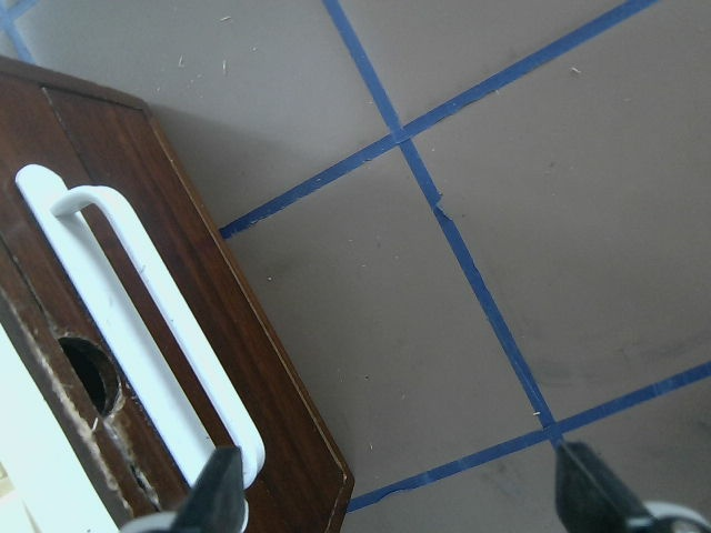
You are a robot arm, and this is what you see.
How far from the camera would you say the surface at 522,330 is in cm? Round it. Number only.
37

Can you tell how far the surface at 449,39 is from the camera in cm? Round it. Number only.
35

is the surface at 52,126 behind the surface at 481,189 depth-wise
No.

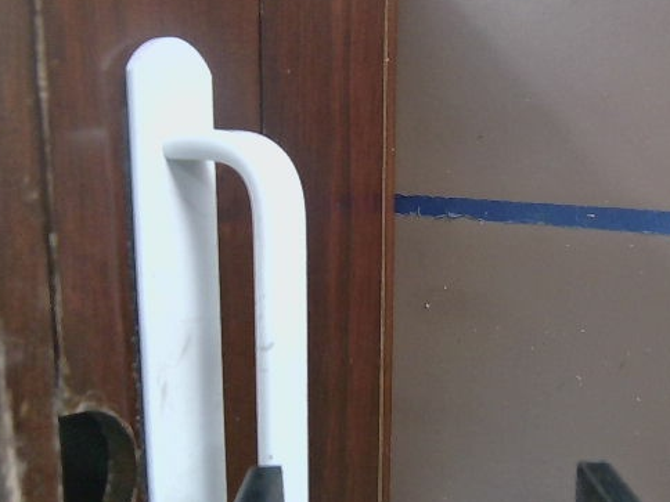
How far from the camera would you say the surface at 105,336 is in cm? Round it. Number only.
15

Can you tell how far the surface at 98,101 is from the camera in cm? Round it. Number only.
14

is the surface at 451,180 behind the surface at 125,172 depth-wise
Yes.

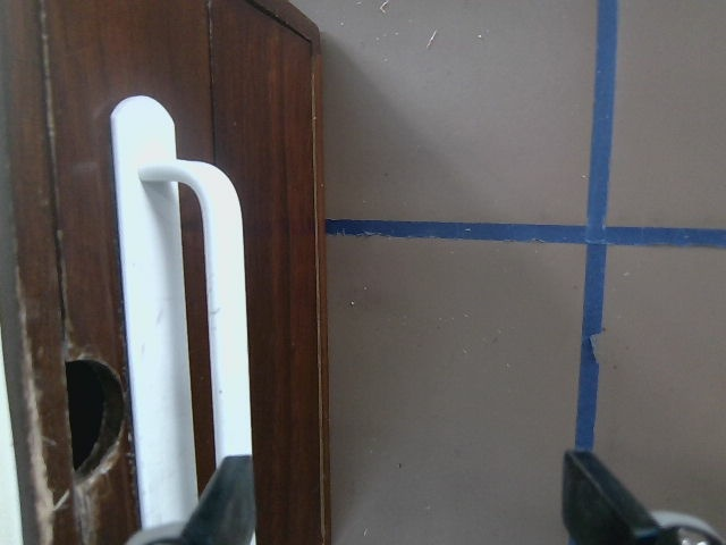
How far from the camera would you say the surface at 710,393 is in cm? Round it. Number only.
27

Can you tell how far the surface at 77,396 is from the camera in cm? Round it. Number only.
17

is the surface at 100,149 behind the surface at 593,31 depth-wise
No.

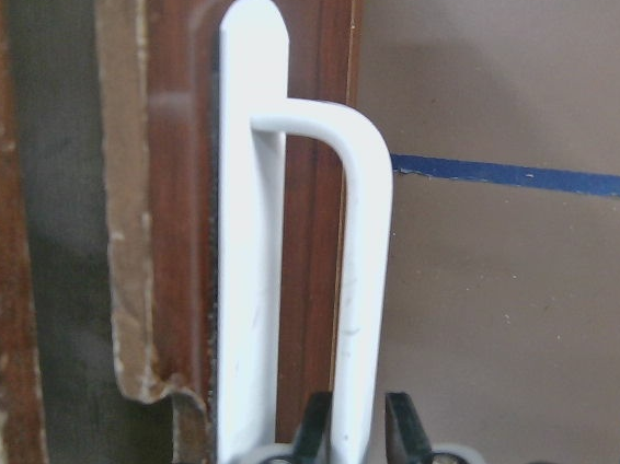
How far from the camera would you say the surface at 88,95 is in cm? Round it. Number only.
11

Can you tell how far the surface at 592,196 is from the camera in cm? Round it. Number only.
23

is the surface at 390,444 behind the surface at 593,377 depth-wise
No.

